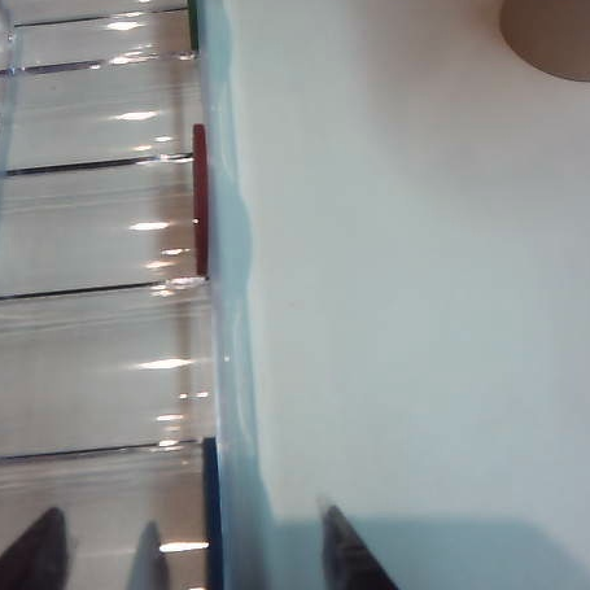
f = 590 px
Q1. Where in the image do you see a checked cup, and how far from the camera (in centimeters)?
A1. no checked cup in this image

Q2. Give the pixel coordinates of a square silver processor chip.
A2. not in this picture

